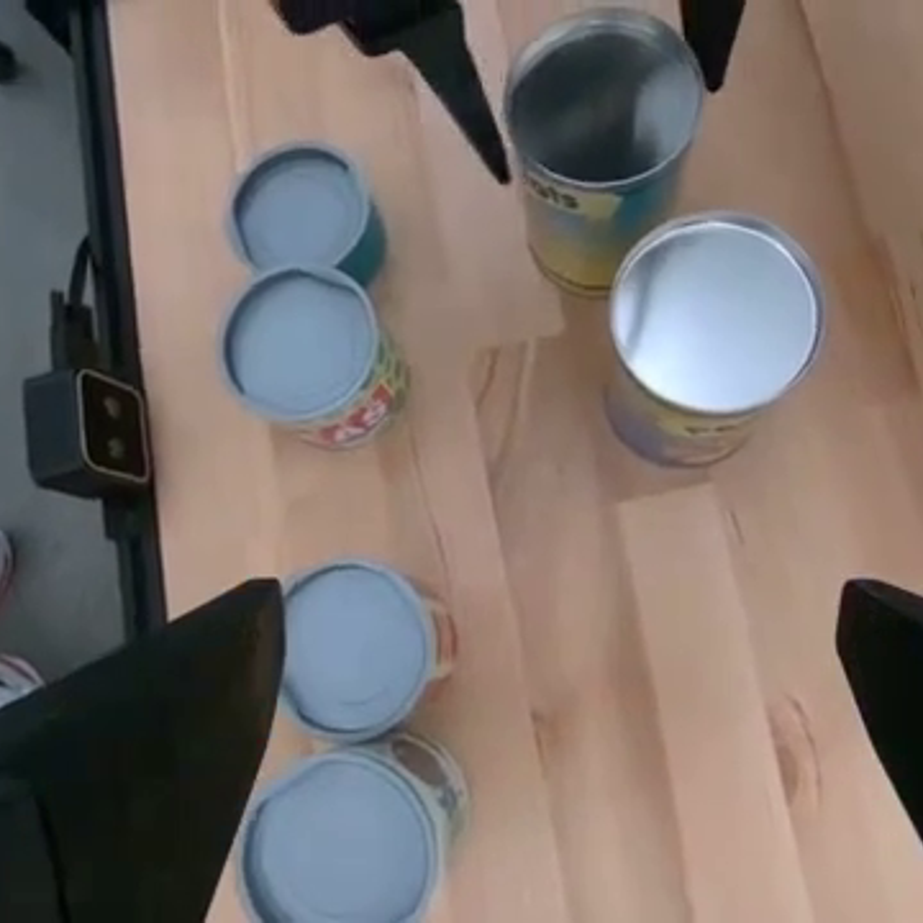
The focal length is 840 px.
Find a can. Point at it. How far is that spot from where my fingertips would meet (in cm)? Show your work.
Where the fingertips would meet: at (576, 610), depth ≈ 10.9 cm
Can: at (601, 98), depth ≈ 28.3 cm
Ahead = object depth - fingertip depth = 28.3 - 10.9 = 17.4 cm
Right of the fingertips ≈ 2.6 cm
Down from the fingertips ≈ -14.4 cm
Straight-line distance = sqrt(ahead^2 + right^2 + down^2) = sqrt(17.4^2 + 2.6^2 + (-14.4)^2) = 22.7 cm
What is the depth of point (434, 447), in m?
0.364
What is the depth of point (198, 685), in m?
0.080
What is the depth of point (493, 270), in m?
0.376
